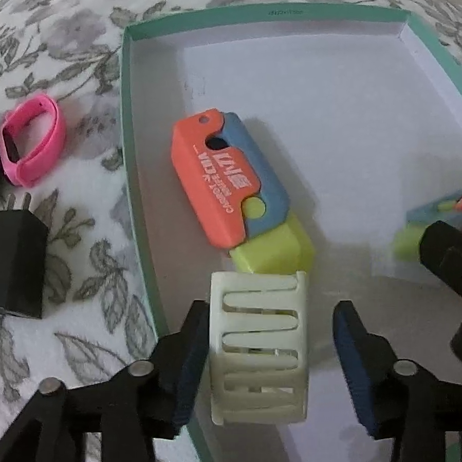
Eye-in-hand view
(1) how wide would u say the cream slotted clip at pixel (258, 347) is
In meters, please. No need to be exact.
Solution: 0.03 m
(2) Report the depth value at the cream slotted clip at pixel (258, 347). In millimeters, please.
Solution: 90 mm
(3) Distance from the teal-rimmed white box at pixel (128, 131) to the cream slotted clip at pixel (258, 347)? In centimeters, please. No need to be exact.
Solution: 11 cm
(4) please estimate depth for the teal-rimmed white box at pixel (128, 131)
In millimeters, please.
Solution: 136 mm
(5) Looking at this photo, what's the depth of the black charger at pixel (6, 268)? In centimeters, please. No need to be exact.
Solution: 11 cm
